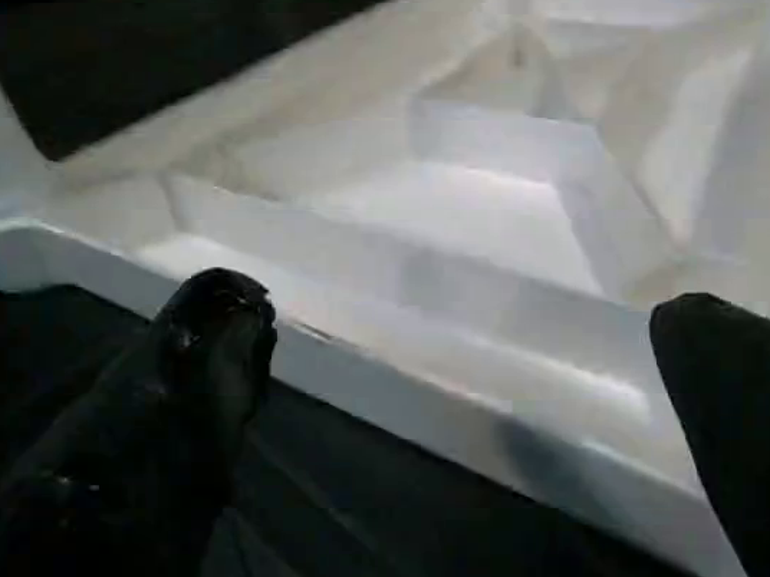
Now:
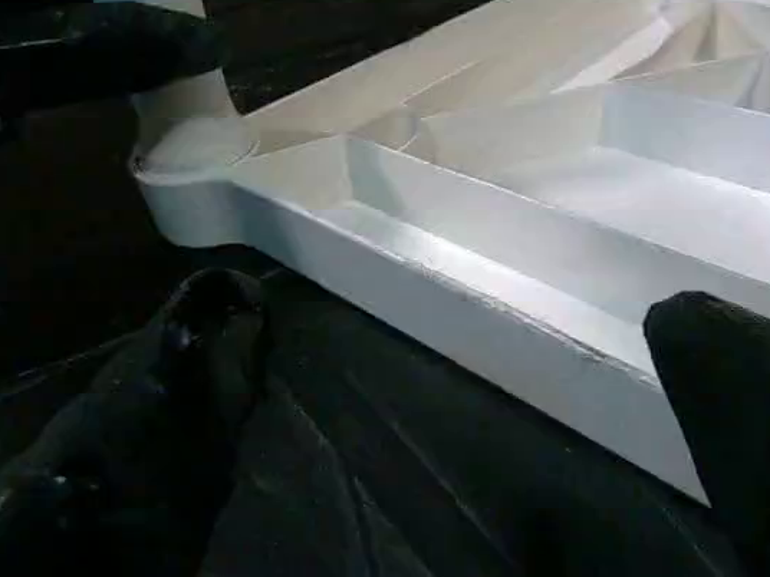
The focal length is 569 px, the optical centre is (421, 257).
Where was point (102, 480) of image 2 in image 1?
on the gripper
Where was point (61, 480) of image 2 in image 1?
on the gripper
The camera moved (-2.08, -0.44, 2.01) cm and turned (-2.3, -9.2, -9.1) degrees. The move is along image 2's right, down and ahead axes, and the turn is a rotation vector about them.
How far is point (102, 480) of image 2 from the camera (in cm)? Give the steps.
Same point in image 1: it moves with the camera, so can't triangulate
Depth by eye: about 5.7 cm
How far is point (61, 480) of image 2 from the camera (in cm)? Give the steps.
Same point in image 1: it moves with the camera, so can't triangulate
Depth by eye: about 5.5 cm
